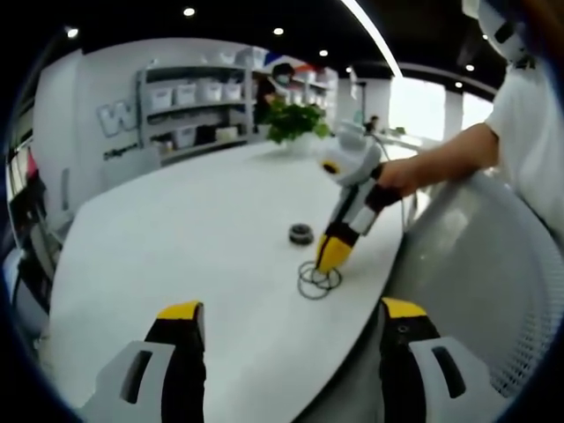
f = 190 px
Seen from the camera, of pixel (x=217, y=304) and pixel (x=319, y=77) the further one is pixel (x=319, y=77).
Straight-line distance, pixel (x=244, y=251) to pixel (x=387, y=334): 26.5 cm.
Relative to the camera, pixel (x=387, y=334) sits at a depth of 6.9 cm.
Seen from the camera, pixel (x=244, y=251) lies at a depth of 30.6 cm.
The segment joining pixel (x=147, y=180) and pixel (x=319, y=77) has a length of 423.4 cm.
